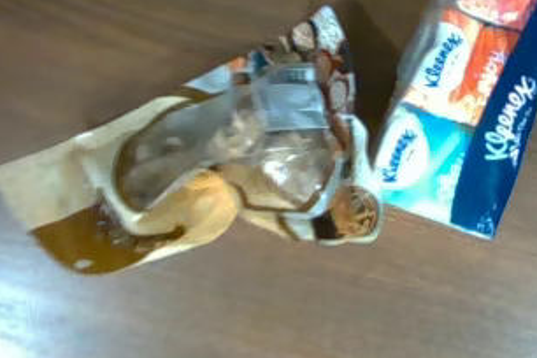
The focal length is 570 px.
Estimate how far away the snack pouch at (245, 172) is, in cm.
31.2
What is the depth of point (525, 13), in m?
0.282
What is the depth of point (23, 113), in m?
0.372
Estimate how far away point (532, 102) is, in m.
0.285
